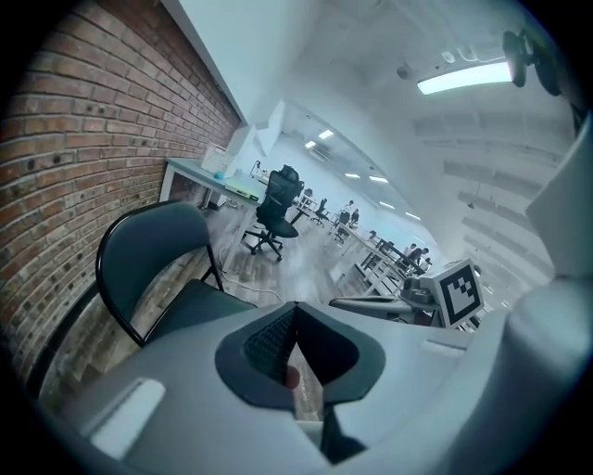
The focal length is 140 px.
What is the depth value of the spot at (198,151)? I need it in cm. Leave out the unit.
112.0
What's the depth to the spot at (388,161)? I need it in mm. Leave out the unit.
2250
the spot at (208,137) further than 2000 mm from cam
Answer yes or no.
no
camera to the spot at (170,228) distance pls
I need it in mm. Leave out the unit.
316
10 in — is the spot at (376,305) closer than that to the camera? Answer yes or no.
yes
